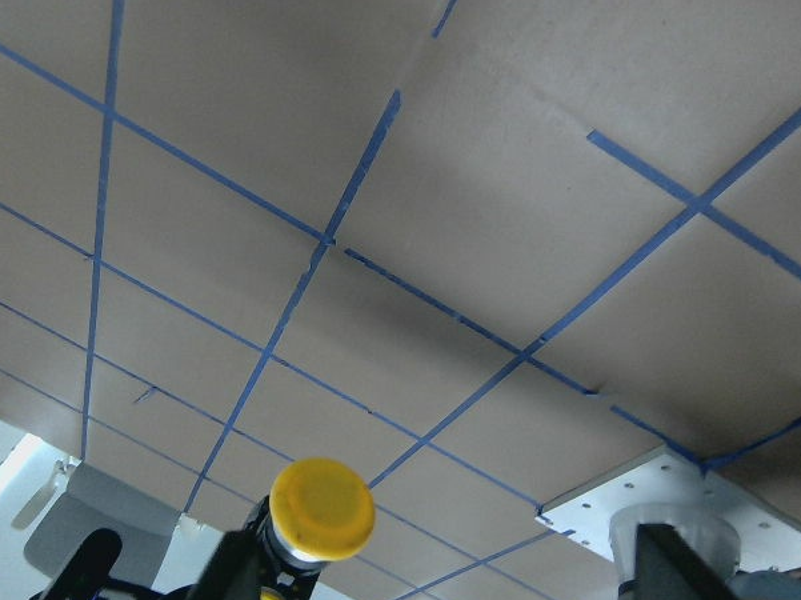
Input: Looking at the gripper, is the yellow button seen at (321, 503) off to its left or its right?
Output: Left
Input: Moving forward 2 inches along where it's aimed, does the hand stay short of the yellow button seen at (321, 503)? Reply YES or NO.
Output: YES
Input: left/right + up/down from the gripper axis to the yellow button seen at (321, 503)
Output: Left by 1.9 inches and down by 1.7 inches
